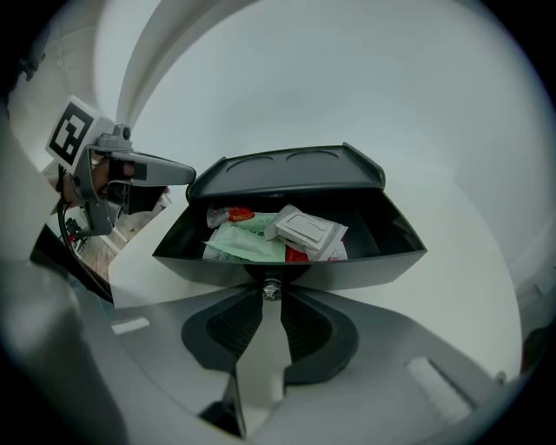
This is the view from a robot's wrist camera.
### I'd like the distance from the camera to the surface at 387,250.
4.8 inches

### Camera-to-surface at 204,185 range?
6.9 inches

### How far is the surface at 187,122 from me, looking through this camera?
19.3 inches

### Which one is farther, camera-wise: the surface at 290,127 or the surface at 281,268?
the surface at 290,127

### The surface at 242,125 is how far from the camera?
17.0 inches

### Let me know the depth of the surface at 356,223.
6.7 inches

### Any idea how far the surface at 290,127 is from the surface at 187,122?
21.1 inches

